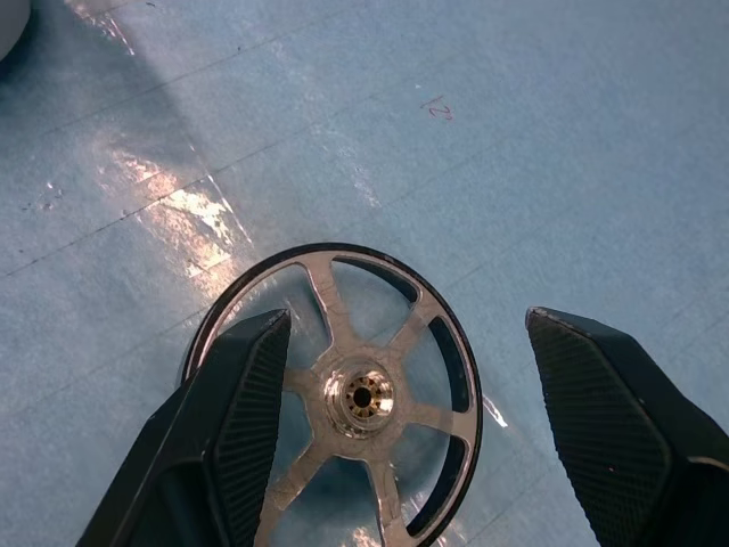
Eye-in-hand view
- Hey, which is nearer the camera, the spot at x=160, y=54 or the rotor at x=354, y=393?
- the rotor at x=354, y=393
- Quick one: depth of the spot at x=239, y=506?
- ~6.8 cm
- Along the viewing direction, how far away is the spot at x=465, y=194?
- ~16.9 cm
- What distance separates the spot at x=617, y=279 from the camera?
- ~17.6 cm
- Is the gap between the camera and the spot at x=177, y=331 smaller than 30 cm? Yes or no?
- yes
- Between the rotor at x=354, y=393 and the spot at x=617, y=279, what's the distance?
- ~12.1 cm
